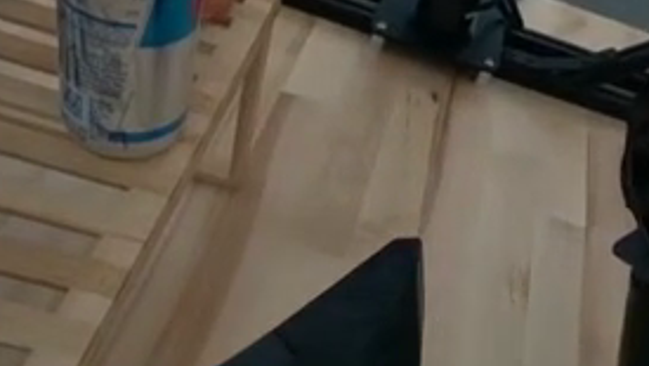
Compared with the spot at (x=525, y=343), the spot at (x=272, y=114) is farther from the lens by 4.2 inches.
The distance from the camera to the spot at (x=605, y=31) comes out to 33.1 inches.
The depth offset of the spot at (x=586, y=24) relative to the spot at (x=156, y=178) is 19.2 inches.
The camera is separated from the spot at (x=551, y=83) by 28.8 inches.
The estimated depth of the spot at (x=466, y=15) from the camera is 27.9 inches.
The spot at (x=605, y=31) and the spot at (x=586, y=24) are 0.9 inches apart.
